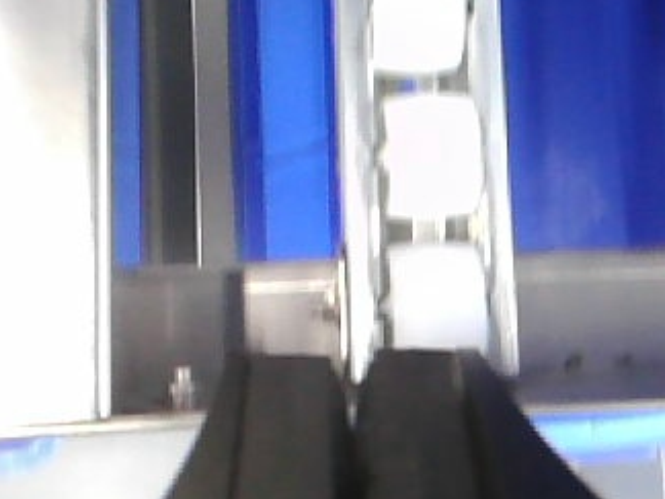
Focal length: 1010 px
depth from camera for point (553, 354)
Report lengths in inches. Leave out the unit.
10.8
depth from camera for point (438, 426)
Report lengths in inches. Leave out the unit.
4.2
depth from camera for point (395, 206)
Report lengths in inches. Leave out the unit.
9.7
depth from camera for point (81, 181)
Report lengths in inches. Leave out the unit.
8.8
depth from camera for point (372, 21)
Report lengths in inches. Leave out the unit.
9.5
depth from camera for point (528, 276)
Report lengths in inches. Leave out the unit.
10.7
